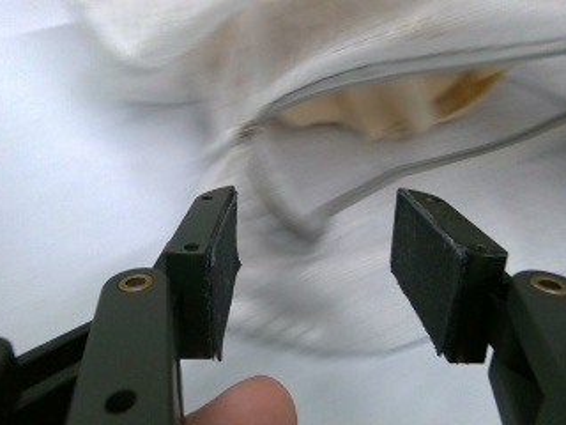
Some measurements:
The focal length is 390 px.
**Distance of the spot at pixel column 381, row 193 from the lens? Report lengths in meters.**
Approx. 0.176 m

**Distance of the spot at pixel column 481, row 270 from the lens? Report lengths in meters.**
Approx. 0.070 m

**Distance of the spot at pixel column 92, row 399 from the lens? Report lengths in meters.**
Approx. 0.047 m

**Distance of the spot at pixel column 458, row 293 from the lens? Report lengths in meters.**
Approx. 0.071 m

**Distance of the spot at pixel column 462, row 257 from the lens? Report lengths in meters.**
Approx. 0.071 m

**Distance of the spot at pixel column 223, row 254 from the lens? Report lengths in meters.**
Approx. 0.085 m

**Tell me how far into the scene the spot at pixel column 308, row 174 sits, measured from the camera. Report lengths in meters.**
Approx. 0.179 m

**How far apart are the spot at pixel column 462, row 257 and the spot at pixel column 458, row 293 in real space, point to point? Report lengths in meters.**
Approx. 0.007 m

